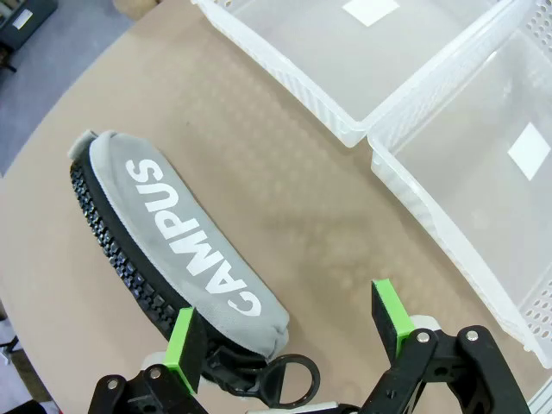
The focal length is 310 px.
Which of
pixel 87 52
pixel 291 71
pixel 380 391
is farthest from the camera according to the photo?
pixel 87 52

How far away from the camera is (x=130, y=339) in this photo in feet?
0.815

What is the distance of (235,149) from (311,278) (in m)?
0.127

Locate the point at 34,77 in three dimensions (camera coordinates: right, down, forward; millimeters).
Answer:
(-1377, -797, 1322)

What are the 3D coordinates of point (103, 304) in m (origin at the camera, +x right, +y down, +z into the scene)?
(-0.155, 0.084, 0.255)

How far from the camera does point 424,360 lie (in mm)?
87

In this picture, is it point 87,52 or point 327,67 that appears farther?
point 87,52

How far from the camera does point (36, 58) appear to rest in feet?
4.416

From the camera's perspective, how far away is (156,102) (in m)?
0.283

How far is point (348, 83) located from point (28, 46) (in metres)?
2.213

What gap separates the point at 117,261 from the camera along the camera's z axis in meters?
0.177

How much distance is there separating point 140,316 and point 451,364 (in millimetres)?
245

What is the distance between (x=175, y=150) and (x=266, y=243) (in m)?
0.118

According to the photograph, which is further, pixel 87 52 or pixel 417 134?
pixel 87 52

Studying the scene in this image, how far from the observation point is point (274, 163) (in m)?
0.261

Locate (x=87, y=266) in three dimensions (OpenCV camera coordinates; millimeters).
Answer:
(-175, 50, 261)

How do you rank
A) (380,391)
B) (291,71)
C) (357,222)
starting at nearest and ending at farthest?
(380,391) → (291,71) → (357,222)

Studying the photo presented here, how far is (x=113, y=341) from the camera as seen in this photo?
24.9 cm

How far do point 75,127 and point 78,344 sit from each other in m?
0.228

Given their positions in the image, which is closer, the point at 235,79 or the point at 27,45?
the point at 235,79

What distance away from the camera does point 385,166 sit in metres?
0.193

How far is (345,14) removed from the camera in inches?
11.26

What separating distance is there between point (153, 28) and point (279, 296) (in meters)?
0.318
